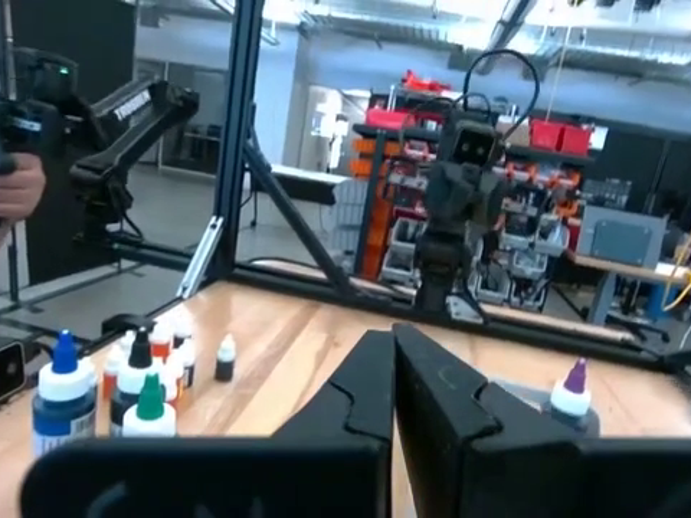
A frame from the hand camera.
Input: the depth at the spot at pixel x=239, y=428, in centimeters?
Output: About 41.5 cm from the camera.
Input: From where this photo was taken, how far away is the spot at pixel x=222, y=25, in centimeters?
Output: The spot at pixel x=222, y=25 sits about 464.6 cm away.
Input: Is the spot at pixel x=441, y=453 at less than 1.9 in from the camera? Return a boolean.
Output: false
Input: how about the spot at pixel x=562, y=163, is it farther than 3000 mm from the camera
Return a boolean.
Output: false
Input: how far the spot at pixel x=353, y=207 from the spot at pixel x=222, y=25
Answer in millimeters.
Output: It's about 3048 mm.
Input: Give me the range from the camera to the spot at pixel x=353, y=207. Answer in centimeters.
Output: Its depth is about 276.8 cm.
